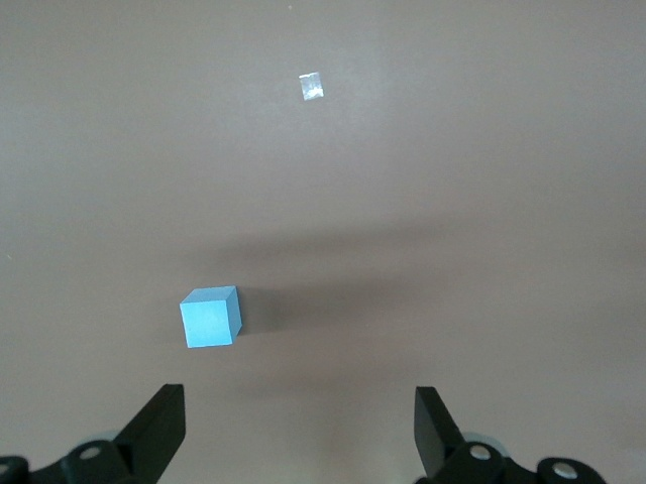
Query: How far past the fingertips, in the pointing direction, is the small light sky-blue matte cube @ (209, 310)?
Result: About 32.8 cm
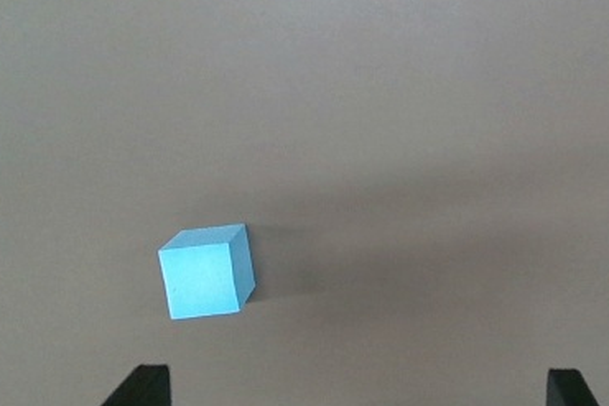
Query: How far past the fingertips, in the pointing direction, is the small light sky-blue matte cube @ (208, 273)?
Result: About 35.8 cm
